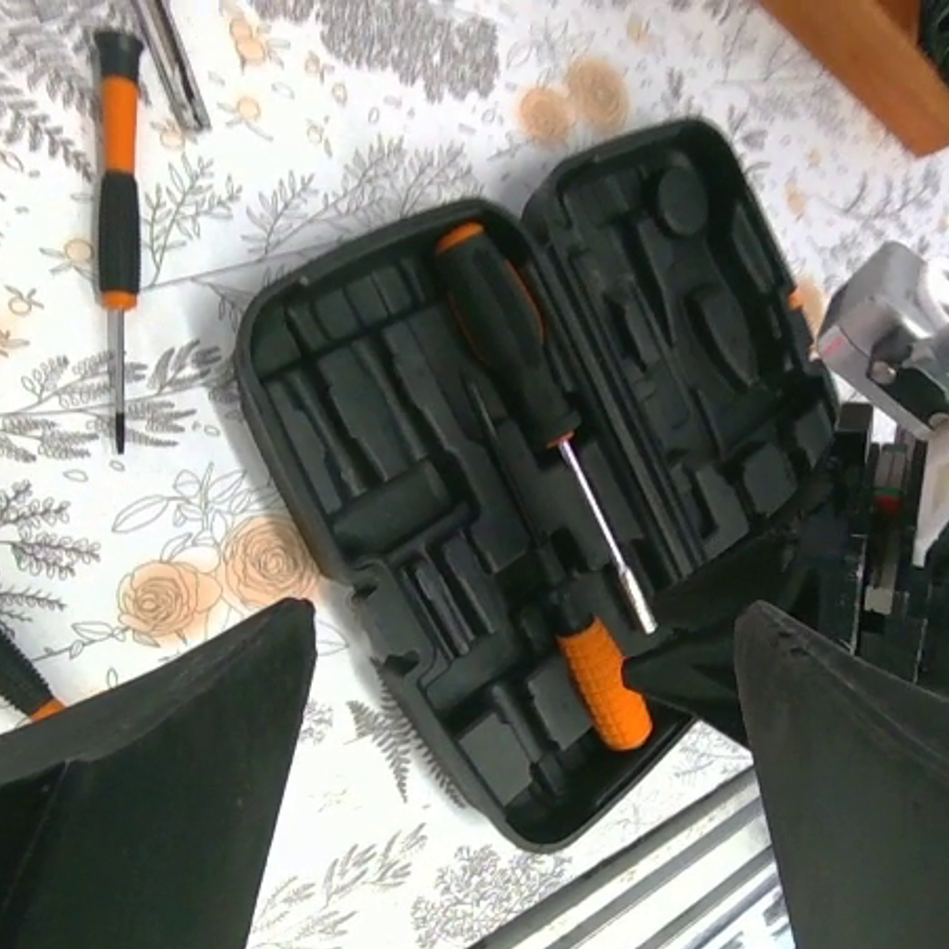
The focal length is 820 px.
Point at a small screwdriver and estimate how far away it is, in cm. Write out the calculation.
Position in the image: (590, 651)
Opposite edges: (472, 405), (635, 747)
Span in pixels = √((635 - 472)² + (747 - 405)²) = 379 px
True span ≈ 16.7 cm
Distance = focal length × true span / span in pixels = 820 × 16.7 / 379 = 36.1 cm
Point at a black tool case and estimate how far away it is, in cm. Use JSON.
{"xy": [651, 264], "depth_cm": 40.3}
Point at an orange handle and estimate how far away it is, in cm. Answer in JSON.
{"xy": [617, 710], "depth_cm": 36.1}
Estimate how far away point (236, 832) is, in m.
0.113
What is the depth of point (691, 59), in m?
0.459
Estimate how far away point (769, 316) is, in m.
0.442
